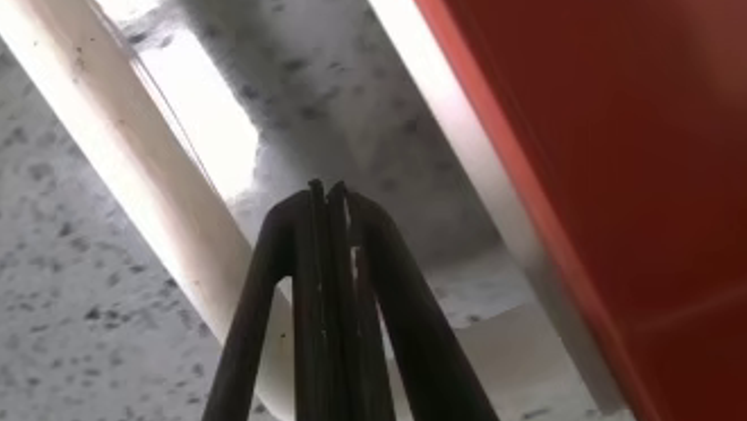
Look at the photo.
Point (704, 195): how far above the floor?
approx. 0.000 m

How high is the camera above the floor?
approx. 0.140 m

